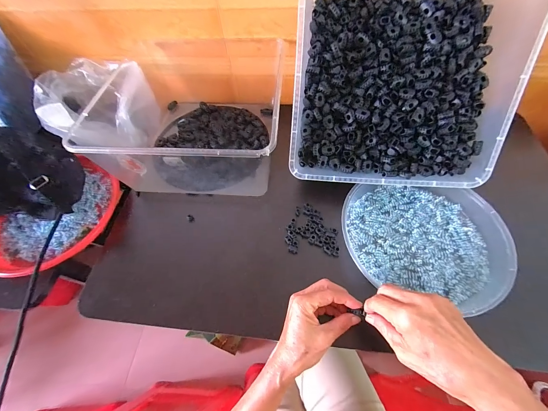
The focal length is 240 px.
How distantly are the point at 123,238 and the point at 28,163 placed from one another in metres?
0.192

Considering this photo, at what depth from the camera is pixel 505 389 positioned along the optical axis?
7.64 inches

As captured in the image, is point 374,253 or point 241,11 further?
point 241,11

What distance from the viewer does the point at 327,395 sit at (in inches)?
15.88

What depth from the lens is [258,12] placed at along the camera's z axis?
17.19 inches

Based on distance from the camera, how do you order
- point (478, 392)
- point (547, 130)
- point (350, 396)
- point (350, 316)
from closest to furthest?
1. point (478, 392)
2. point (350, 316)
3. point (350, 396)
4. point (547, 130)

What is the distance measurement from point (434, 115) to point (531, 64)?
0.354ft

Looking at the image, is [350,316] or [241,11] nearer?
[350,316]

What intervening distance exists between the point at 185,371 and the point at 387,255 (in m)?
1.167

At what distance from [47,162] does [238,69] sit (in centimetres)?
41.3

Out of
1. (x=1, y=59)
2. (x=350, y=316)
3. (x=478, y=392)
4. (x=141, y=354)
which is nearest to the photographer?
(x=478, y=392)

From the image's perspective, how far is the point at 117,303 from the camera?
1.367 feet

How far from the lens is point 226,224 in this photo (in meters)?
0.566

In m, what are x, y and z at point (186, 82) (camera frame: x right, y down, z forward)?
(-0.203, -0.285, 0.554)

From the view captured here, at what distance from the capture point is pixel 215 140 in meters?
0.494

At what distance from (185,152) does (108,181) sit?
267 millimetres

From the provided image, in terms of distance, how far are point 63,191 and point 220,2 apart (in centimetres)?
45.0

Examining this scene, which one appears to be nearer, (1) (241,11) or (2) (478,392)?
(2) (478,392)

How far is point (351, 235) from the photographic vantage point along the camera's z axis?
1.283 feet

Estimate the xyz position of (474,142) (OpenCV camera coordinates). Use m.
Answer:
(0.305, -0.095, 0.365)

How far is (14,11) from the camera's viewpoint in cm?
47.7

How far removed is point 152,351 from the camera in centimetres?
105.8

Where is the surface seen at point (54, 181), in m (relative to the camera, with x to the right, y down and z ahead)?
(-0.402, -0.044, 0.440)
